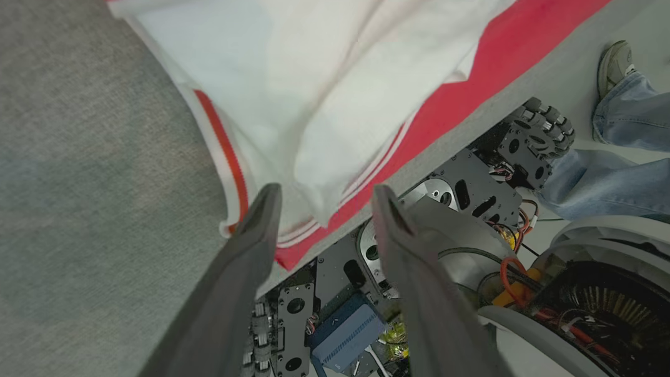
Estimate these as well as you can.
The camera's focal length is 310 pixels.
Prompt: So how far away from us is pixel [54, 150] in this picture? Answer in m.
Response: about 0.093 meters

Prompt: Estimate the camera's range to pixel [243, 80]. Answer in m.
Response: about 0.097 meters

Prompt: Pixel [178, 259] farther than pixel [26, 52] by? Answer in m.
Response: about 0.054 meters

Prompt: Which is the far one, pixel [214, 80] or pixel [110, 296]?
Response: pixel [110, 296]

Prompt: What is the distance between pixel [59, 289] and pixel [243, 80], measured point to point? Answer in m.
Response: about 0.110 meters

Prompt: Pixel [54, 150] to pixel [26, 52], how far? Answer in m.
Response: about 0.031 meters

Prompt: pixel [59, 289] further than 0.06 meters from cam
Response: yes

